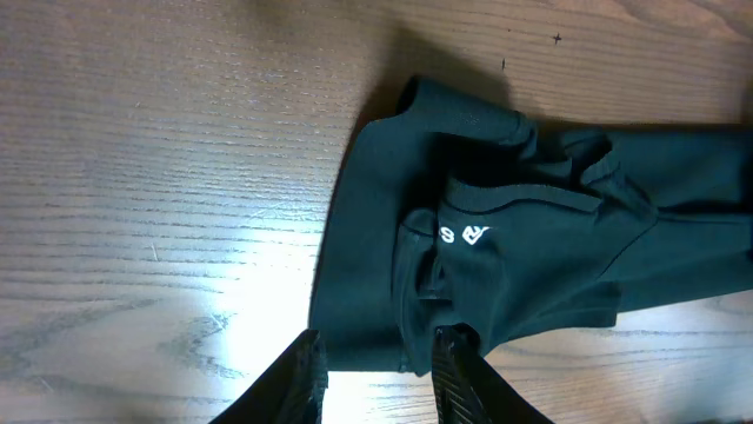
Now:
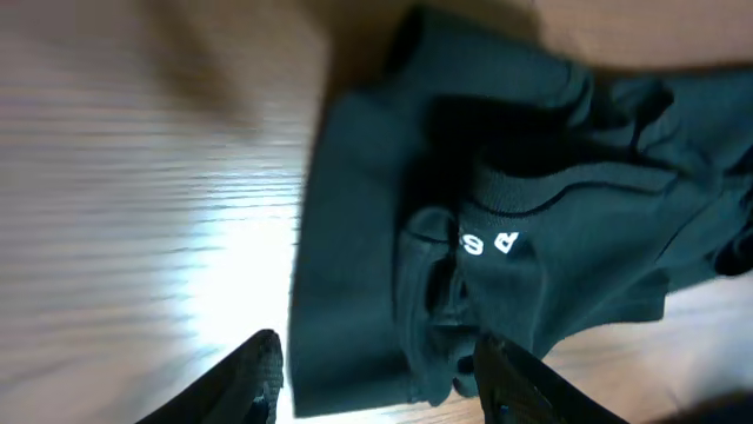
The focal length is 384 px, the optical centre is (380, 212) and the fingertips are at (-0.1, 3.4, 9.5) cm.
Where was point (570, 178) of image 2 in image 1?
[515, 193]
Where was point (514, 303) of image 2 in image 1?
[479, 287]
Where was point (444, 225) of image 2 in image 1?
[430, 223]
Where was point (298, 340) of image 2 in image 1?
[318, 309]
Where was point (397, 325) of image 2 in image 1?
[393, 302]
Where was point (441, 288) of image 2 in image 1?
[426, 272]
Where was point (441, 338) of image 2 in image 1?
[425, 311]
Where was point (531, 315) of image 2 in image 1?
[493, 299]
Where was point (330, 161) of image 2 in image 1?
[353, 173]
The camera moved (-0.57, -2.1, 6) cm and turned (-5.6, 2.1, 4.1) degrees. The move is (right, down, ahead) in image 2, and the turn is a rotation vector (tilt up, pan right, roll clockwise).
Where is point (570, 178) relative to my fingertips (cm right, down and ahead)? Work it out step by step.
In image 1: (515, 193)
Lens distortion: small
With the camera's turn undone = (515, 193) rotated by (5.6, -2.1, -4.1) degrees = (498, 146)
Disparity in x = 498 − 570 = -72 px
Pixels from centre = 498 − 380 = 118 px
Depth = (focal length × move right − pixels from centre × move ahead) ÷ disparity = (384 × (-0.57) − 118 × 6) ÷ (-72) = (-218.88 − 708) ÷ (-72) = -926.88 ÷ (-72) = 12.9 cm
Right of the camera = (x − centre x) × depth ÷ focal length = (570 − 380) × 12.9 ÷ 384 = 6.4 cm
Down from the camera = (y − centre y) × depth ÷ focal length = (178 − 212) × 12.9 ÷ 384 = -1.1 cm
From the fingertips = (right, down, depth) − fingertips = (6.4, -1.1, 12.9) − (-0.1, 3.4, 9.5) = (6.5, -4.5, 3.4) cm
Between the fingers? no
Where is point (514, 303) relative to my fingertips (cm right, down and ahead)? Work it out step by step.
In image 1: (479, 287)
Lens distortion: small
With the camera's turn undone = (479, 287) rotated by (5.6, -2.1, -4.1) degrees = (467, 242)
Disparity in y = 242 − 303 = -61 px
Pixels from centre = 242 − 212 = 30 px
Depth = (focal length × move down − pixels from centre × move ahead) ÷ disparity = (384 × (-2.1) − 30 × 6) ÷ (-61) = (-806.4 − 180) ÷ (-61) = -986.4 ÷ (-61) = 16.2 cm
Right of the camera = (x − centre x) × depth ÷ focal length = (514 − 380) × 16.2 ÷ 384 = 5.7 cm
Down from the camera = (y − centre y) × depth ÷ focal length = (303 − 212) × 16.2 ÷ 384 = 3.8 cm
From the fingertips = (right, down, depth) − fingertips = (5.7, 3.8, 16.2) − (-0.1, 3.4, 9.5) = (5.8, 0.4, 6.7) cm
Between the fingers? no
